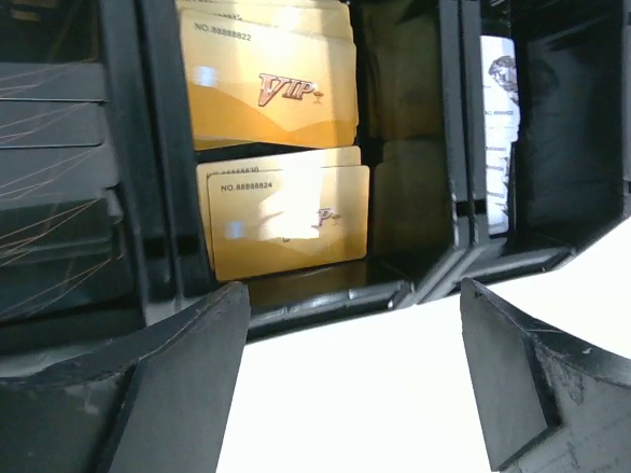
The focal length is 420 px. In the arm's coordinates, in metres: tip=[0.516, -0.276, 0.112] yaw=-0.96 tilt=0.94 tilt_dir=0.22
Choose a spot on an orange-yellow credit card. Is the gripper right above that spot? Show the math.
Orange-yellow credit card: at (309, 161)
Going straight down, the gripper lands at: (291, 273)
Gap right in the picture ≈ 0.010 m
Gap up in the picture ≈ 0.056 m
Picture right, in the arm's axes = (cos(yaw), sin(yaw)) = (cos(-0.96), sin(-0.96)) = (0.574, -0.819)
Picture up, in the arm's axes = (-sin(yaw), cos(yaw)) = (0.819, 0.574)
Move = gap right × picture right + gap up × picture up = 0.010 × (0.574, -0.819) + 0.056 × (0.819, 0.574) = (0.052, 0.024) m
Target = tip + move = (0.516, -0.276) + (0.052, 0.024) = (0.568, -0.252) m
Length of the move = √(0.052² + 0.024²) = 0.057 m
Lined up (within 0.02 m)? 0.057 ≥ 0.02, so no
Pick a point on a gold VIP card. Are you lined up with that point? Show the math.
Gold VIP card: at (278, 221)
Going straight down, the gripper lands at: (291, 273)
Gap right in the picture ≈ -0.006 m
Gap up in the picture ≈ 0.026 m
Picture right, in the arm's axes = (cos(yaw), sin(yaw)) = (cos(-0.96), sin(-0.96)) = (0.574, -0.819)
Picture up, in the arm's axes = (-sin(yaw), cos(yaw)) = (0.819, 0.574)
Move = gap right × picture right + gap up × picture up = -0.006 × (0.574, -0.819) + 0.026 × (0.819, 0.574) = (0.018, 0.020) m
Target = tip + move = (0.516, -0.276) + (0.018, 0.020) = (0.534, -0.256) m
Length of the move = √(0.018² + 0.020²) = 0.027 m
Lined up (within 0.02 m)? 0.027 ≥ 0.02, so no
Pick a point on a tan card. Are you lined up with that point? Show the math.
Tan card: at (324, 22)
Going straight down, the gripper lands at: (291, 273)
Gap right in the picture ≈ 0.018 m
Gap up in the picture ≈ 0.128 m
Picture right, in the arm's axes = (cos(yaw), sin(yaw)) = (cos(-0.96), sin(-0.96)) = (0.574, -0.819)
Picture up, in the arm's axes = (-sin(yaw), cos(yaw)) = (0.819, 0.574)
Move = gap right × picture right + gap up × picture up = 0.018 × (0.574, -0.819) + 0.128 × (0.819, 0.574) = (0.115, 0.059) m
Target = tip + move = (0.516, -0.276) + (0.115, 0.059) = (0.631, -0.217) m
Length of the move = √(0.115² + 0.059²) = 0.129 m
Lined up (within 0.02 m)? 0.129 ≥ 0.02, so no
